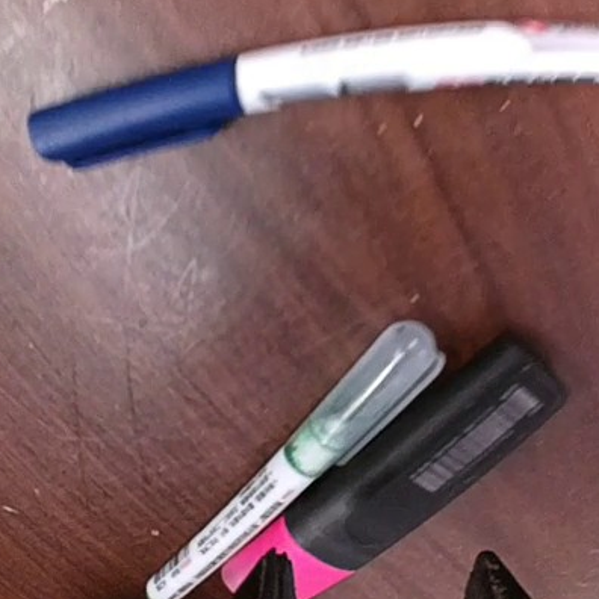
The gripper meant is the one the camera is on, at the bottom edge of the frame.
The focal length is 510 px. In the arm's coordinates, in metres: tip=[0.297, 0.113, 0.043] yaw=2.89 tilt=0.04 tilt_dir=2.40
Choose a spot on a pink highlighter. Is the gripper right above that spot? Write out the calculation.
Pink highlighter: pixel (409, 472)
Where the gripper would land: (374, 496)
Gap right in the picture ≈ 0.007 m
Gap up in the picture ≈ 0.007 m
Picture right, in the arm's axes = (cos(yaw), sin(yaw)) = (cos(2.89), sin(2.89)) = (-0.969, 0.249)
Picture up, in the arm's axes = (-sin(yaw), cos(yaw)) = (-0.249, -0.969)
Move = gap right · picture right + gap up · picture up = 0.007 · (-0.969, 0.249) + 0.007 · (-0.249, -0.969) = (-0.009, -0.005) m
Goal = tip + move = (0.297, 0.113) + (-0.009, -0.005) = (0.288, 0.108) m
Length of the move = √((-0.009)² + (-0.005)²) = 0.010 m
Lined up (within 0.02 m)? 0.010 < 0.02, so yes
